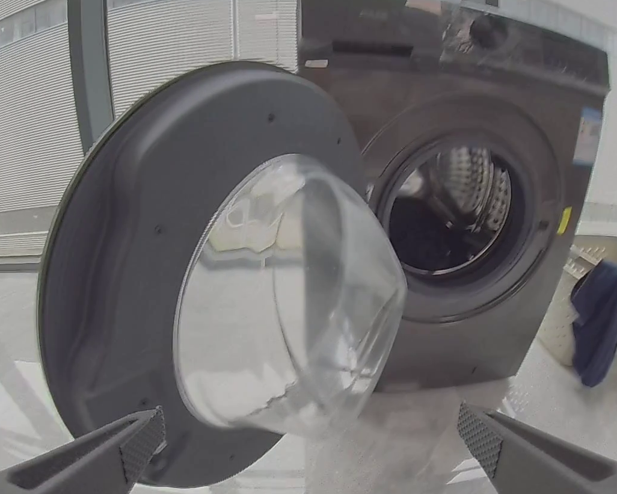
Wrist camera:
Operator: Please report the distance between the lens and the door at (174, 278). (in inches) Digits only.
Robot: 8
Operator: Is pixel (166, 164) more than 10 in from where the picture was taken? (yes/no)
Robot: No.
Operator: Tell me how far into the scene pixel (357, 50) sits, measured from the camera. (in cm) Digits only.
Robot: 41
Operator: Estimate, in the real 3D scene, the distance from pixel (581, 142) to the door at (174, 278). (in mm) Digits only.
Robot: 695
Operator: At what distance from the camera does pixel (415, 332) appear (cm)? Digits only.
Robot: 64
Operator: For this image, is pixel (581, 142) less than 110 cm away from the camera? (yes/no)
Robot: Yes.
